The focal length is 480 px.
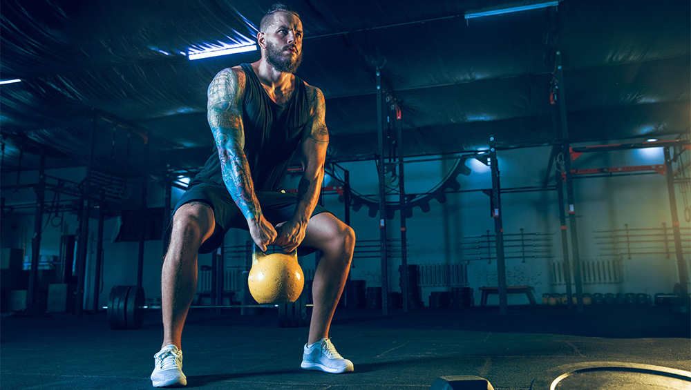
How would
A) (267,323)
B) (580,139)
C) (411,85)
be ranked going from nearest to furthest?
1. (267,323)
2. (411,85)
3. (580,139)

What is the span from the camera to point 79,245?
7660 millimetres

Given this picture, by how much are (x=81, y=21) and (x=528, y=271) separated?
7372 mm

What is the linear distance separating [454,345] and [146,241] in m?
9.03

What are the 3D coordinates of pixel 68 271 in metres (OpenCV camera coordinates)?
(-5.46, 1.51, 9.43)

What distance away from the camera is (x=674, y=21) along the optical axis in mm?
4777

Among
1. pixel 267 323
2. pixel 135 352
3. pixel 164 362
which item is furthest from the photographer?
pixel 267 323

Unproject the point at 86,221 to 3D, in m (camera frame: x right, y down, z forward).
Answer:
(-3.99, 0.40, 7.36)

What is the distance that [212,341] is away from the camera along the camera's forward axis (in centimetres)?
304

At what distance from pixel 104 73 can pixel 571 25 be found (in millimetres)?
5323

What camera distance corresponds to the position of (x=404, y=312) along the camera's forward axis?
6289 mm

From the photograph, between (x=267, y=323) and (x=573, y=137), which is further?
(x=573, y=137)

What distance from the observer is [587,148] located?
5312 mm

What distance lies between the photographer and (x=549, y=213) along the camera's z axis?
8.30 metres

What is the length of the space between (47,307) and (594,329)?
8.52 meters

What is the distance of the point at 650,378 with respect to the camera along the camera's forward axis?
3.98 feet

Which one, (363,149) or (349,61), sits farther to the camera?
(363,149)

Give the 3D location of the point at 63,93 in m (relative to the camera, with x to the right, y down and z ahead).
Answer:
(-3.61, -1.30, 6.12)

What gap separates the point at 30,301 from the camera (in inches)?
296

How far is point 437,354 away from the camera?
6.65ft

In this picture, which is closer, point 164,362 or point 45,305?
point 164,362

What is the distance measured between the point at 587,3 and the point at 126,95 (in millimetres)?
5410

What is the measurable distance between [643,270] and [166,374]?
8.36 metres
